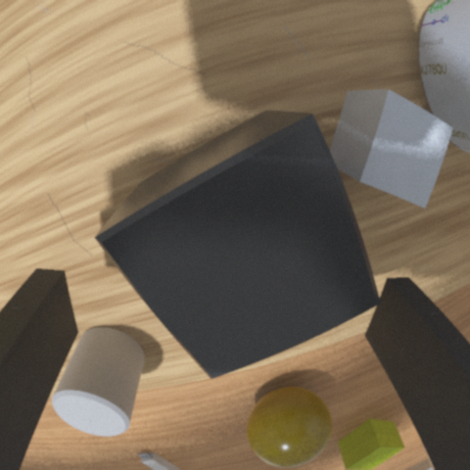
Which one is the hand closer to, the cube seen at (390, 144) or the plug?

the cube

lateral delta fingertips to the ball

1.2 inches to the right

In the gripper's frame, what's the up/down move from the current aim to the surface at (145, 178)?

1.1 inches up

